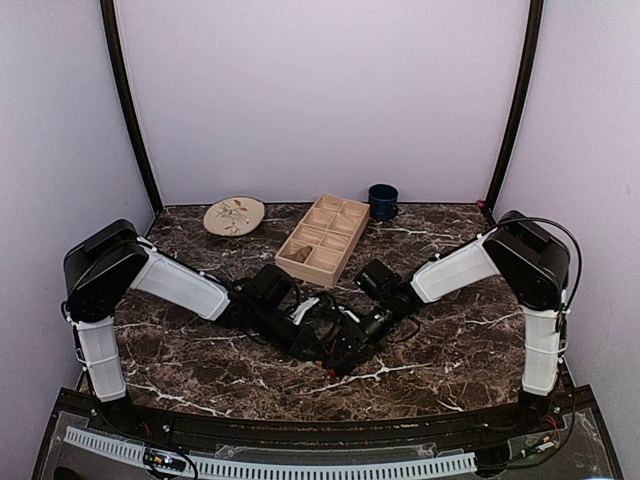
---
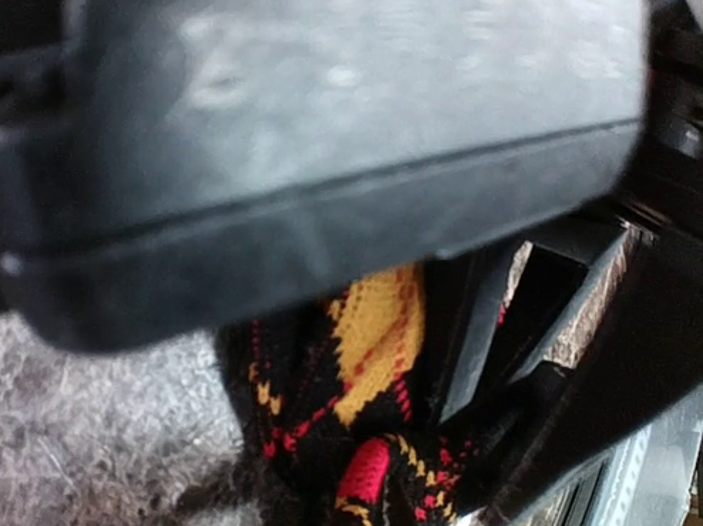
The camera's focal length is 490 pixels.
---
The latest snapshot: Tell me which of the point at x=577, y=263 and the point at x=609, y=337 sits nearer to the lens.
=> the point at x=609, y=337
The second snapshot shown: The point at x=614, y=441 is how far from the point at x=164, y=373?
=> 76 millimetres
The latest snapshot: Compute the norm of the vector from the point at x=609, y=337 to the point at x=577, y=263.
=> 24 millimetres
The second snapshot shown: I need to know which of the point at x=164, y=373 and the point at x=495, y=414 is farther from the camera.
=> the point at x=495, y=414
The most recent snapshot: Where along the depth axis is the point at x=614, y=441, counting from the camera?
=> 69 millimetres
